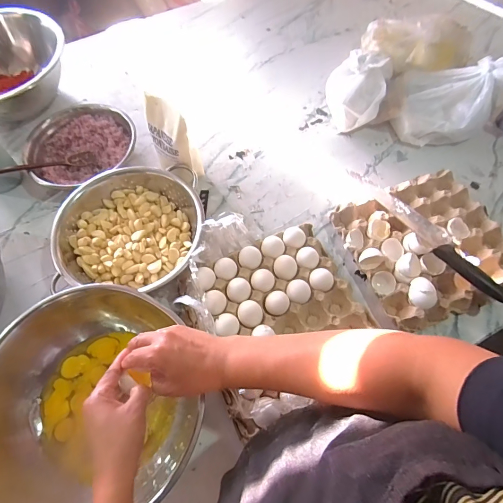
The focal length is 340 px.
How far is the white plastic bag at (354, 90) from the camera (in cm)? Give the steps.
Opposite edges: (358, 48), (358, 129)
True size ≈ 18.9 cm
Apparent size = 129 − 48 = 81 px
Distance = focal length × true size ÷ apparent size = 340 × 18.9 ÷ 81 = 79.3 cm
